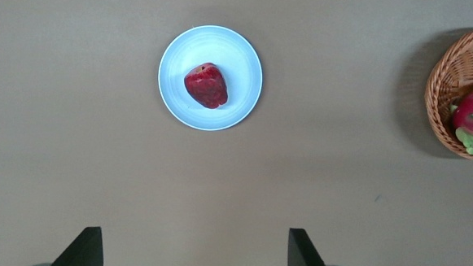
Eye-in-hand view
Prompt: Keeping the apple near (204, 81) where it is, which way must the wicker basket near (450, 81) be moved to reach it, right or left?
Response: left

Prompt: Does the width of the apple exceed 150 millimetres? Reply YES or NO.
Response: NO.

